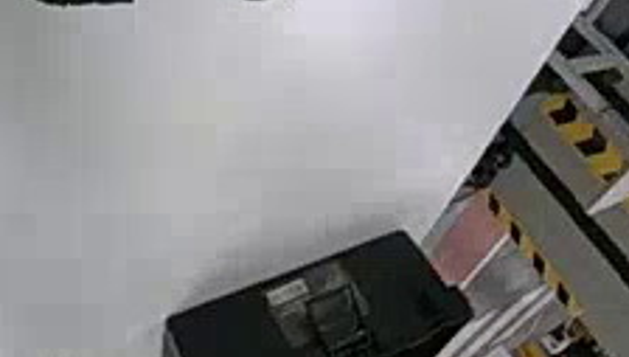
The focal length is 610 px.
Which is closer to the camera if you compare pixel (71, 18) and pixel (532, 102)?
Pixel (71, 18)
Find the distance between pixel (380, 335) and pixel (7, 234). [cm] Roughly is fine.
41 centimetres
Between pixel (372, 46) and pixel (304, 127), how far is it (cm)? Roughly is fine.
9 centimetres
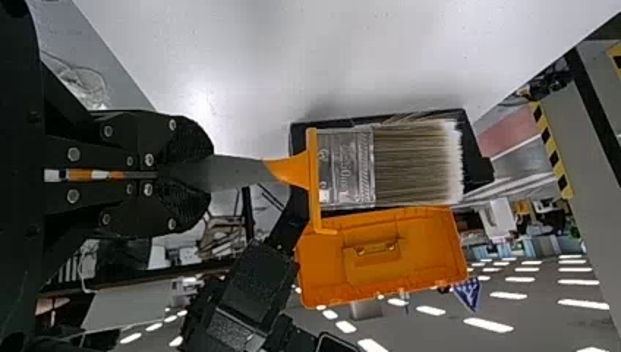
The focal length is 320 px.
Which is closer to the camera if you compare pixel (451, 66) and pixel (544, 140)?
Pixel (451, 66)
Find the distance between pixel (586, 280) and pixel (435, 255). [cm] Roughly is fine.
810 centimetres
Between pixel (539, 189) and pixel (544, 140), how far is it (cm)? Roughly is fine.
610 centimetres
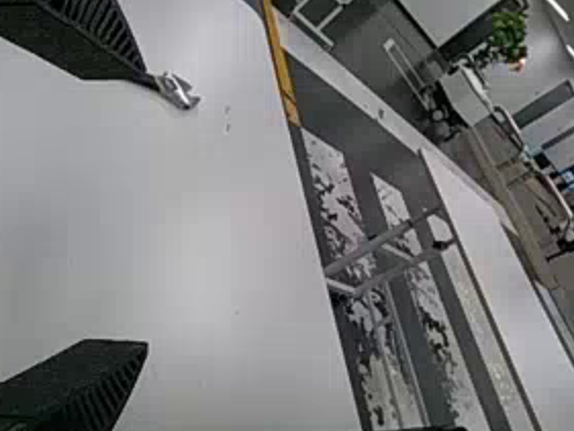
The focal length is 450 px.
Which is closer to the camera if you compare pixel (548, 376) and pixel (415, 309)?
Pixel (548, 376)
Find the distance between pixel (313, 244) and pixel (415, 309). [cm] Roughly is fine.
207 centimetres
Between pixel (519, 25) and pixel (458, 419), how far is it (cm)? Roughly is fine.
677 centimetres
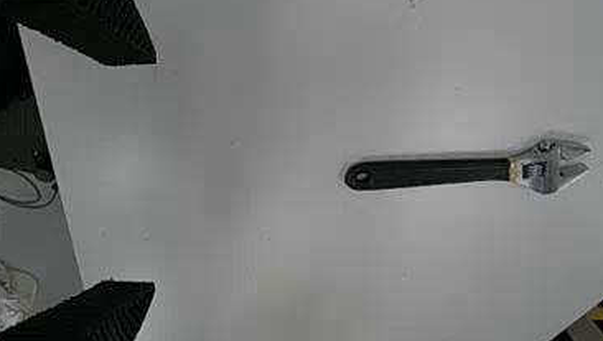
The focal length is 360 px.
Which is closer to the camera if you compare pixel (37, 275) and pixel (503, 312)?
Pixel (503, 312)
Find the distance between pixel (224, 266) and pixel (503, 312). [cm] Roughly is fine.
35 centimetres
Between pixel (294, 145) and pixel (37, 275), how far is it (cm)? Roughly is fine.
168 centimetres
